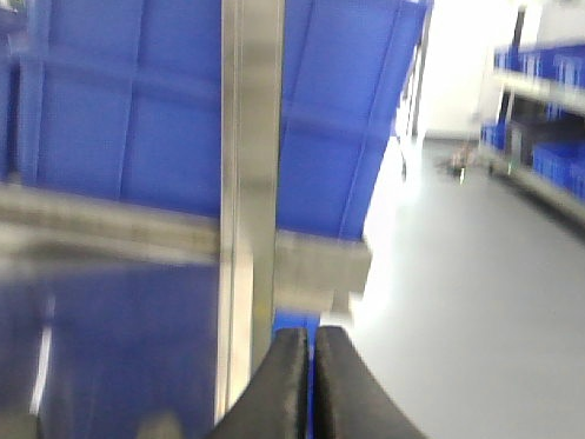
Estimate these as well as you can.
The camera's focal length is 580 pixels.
Answer this for the image: the spot at (x=299, y=61) closer to the camera than the spot at (x=502, y=385)? Reply YES or NO. -> YES
Not the pixel distance, the real one: how far is the spot at (x=2, y=186) from the spot at (x=299, y=61)? In mm, please. No need to be exact. Spell it out. -> Three hundred seventy-seven millimetres
Checking: how far is the spot at (x=15, y=201) from the spot at (x=507, y=406)? In mm, please. No need to be exact. Spell it out. -> One thousand five hundred seventy millimetres
